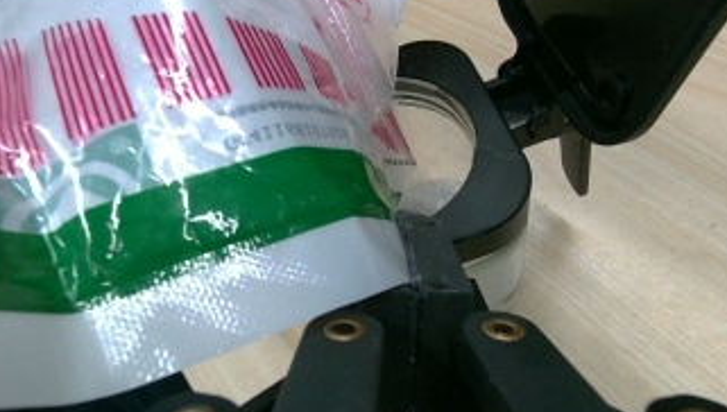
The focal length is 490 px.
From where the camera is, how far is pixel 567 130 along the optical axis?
143 millimetres

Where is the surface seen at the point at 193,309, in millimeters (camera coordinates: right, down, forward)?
(-30, 18, 86)

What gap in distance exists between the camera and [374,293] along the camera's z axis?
76 millimetres

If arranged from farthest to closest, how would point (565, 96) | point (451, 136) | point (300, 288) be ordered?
point (451, 136) > point (565, 96) > point (300, 288)

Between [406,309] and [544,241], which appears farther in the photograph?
[544,241]

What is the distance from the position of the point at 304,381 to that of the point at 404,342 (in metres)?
0.023

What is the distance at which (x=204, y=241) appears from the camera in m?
0.087

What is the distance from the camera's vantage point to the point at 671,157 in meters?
0.209

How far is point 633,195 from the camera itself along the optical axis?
0.205 meters

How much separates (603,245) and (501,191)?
0.095m

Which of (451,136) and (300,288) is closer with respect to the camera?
(300,288)

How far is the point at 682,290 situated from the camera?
0.597ft

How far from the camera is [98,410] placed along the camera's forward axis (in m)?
0.321

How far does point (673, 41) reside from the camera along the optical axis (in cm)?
8.9

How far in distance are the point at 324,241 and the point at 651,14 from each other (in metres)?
0.075

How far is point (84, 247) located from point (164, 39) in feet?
0.132

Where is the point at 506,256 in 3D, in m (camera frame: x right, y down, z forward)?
(0.040, 0.014, 0.138)

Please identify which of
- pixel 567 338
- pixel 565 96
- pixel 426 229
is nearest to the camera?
pixel 426 229

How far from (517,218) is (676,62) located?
4.9 cm

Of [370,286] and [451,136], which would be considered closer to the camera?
[370,286]

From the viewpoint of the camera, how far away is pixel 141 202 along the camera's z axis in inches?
3.41

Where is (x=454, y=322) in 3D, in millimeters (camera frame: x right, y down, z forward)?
(14, 19, 78)

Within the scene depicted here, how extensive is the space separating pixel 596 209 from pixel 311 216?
0.514 ft
